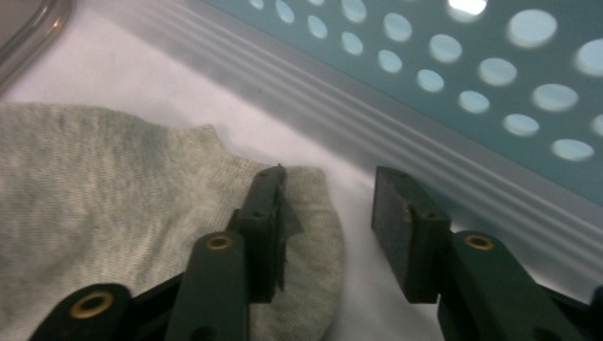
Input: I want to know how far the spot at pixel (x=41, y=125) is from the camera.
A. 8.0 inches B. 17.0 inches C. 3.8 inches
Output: C. 3.8 inches
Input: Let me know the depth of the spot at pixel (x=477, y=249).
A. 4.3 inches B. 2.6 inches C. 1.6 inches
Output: B. 2.6 inches
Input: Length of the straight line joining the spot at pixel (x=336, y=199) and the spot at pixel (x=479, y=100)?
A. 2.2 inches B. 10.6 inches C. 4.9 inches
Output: A. 2.2 inches
